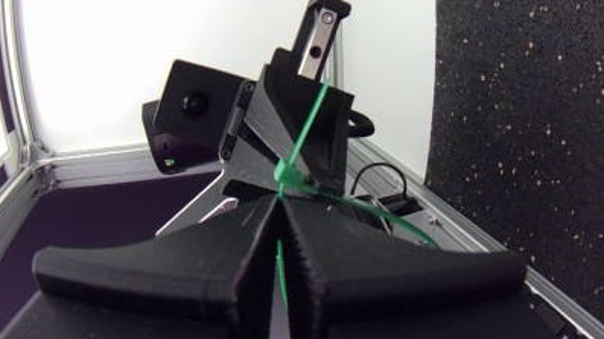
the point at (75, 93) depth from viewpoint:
64.7 centimetres
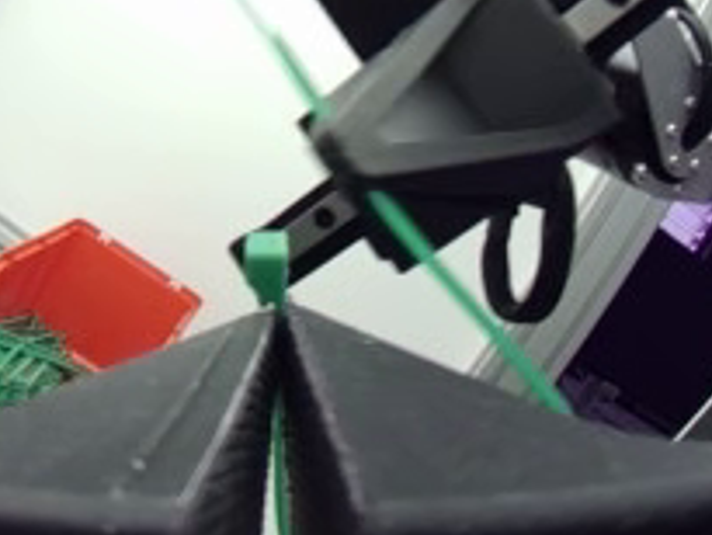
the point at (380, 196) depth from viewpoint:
12.9 centimetres
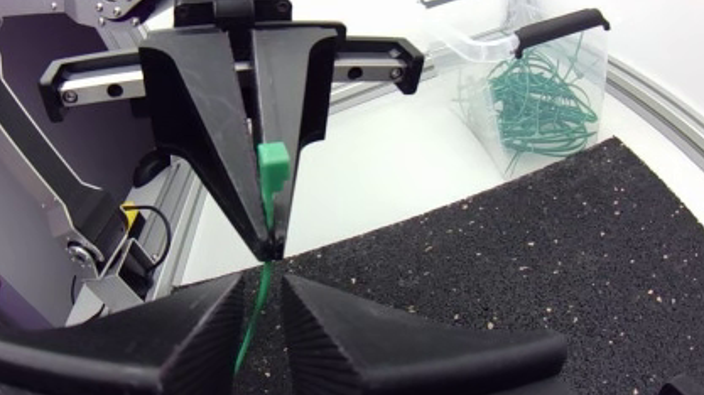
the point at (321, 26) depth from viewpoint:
14.0 centimetres
